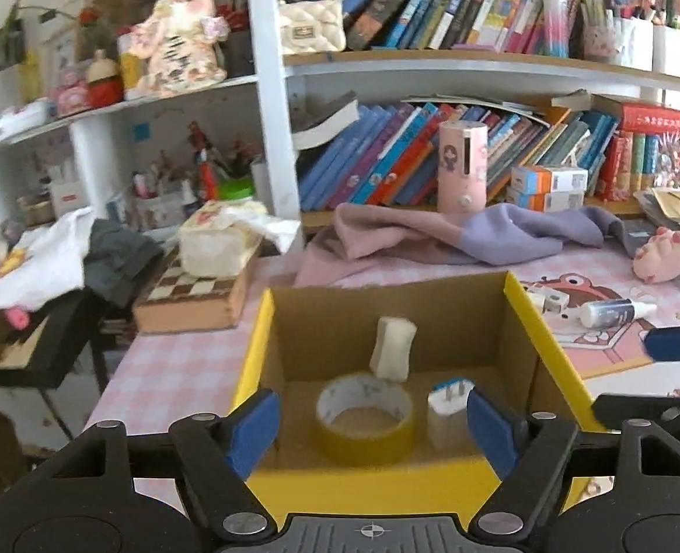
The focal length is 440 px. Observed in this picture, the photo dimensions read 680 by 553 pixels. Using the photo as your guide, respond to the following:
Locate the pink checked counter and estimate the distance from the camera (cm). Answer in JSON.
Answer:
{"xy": [181, 361], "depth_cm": 50.0}

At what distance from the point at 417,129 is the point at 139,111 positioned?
2.102 ft

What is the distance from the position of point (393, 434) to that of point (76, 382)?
98.4 cm

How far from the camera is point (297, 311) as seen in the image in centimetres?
41.0

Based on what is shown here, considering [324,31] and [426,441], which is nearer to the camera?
[426,441]

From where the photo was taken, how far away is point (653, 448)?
6.8 cm

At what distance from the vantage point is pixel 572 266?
61.6 centimetres

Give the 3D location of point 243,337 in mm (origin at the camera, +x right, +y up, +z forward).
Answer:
(-122, -76, 533)

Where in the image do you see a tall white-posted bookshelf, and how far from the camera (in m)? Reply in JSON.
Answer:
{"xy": [268, 79], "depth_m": 0.604}

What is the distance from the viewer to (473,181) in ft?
2.22

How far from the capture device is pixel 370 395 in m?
0.40

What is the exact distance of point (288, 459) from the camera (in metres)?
0.36

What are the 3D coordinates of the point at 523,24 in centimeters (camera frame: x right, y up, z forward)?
(31.1, 44.7, 62.3)

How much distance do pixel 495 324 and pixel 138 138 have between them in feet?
2.94

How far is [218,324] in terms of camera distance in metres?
0.55

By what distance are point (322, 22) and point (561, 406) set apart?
60.0 centimetres

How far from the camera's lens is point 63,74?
0.66m

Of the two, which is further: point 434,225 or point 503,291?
point 434,225

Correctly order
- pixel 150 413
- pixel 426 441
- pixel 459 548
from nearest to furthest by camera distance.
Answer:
pixel 459 548, pixel 426 441, pixel 150 413
